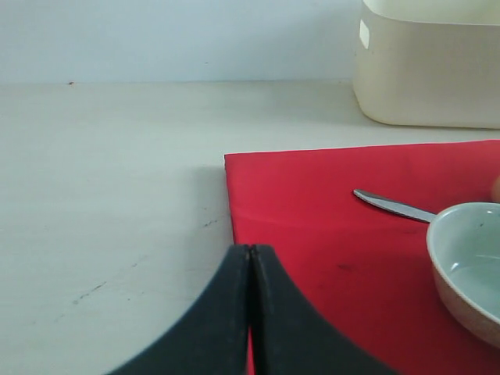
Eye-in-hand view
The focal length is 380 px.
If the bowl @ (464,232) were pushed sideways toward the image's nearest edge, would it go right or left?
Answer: Right
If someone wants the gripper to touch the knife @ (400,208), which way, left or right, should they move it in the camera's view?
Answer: Right
